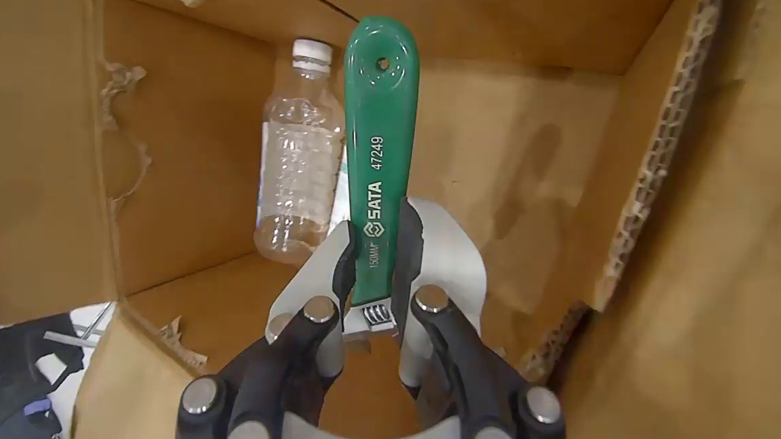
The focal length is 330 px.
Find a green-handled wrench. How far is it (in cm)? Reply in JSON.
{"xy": [380, 69], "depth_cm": 9.6}
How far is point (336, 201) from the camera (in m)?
0.28
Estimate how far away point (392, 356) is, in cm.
25.9
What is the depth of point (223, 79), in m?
0.25
